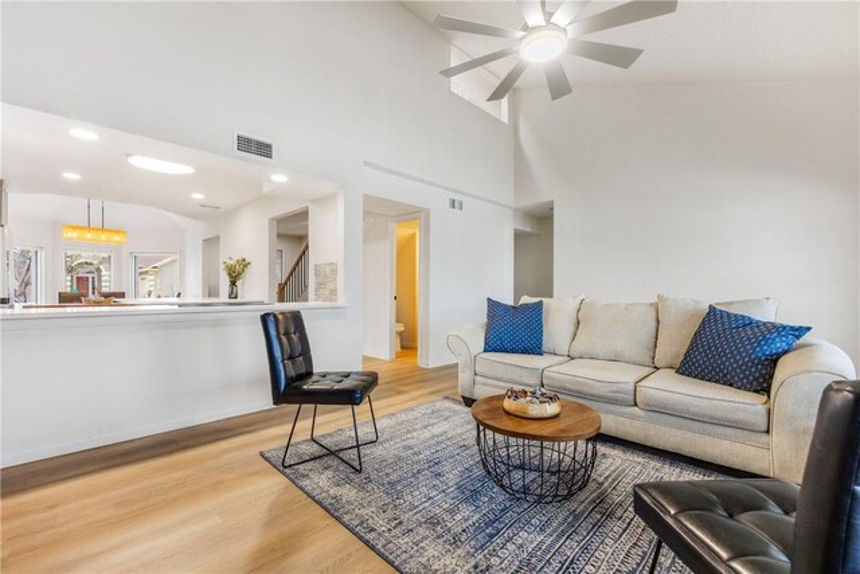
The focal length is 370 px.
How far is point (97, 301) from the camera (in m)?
4.531
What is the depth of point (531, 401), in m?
1.929
